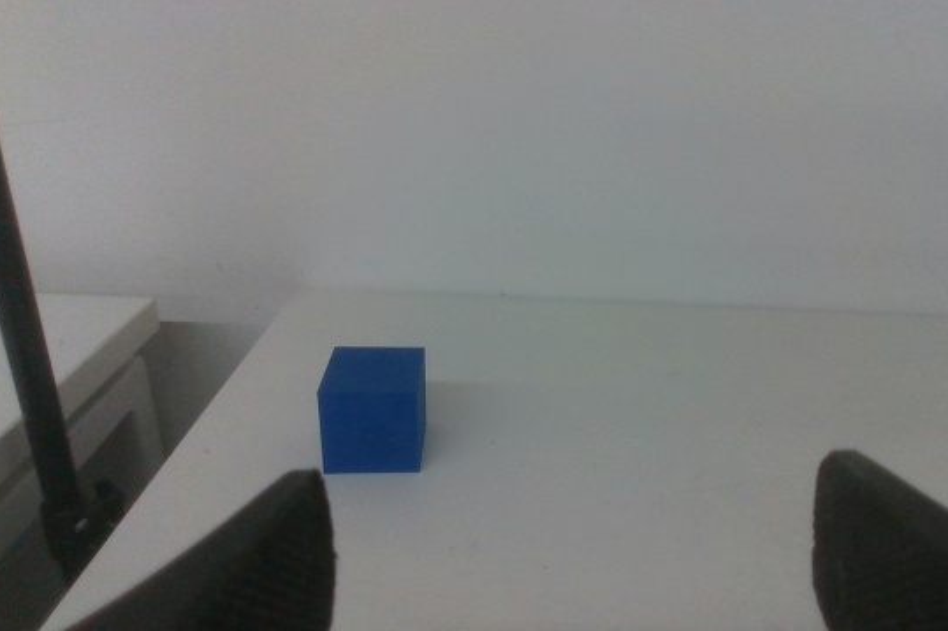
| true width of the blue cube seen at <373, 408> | 5.5 cm |
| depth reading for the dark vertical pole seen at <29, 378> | 44.1 cm |
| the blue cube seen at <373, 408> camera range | 41.8 cm |
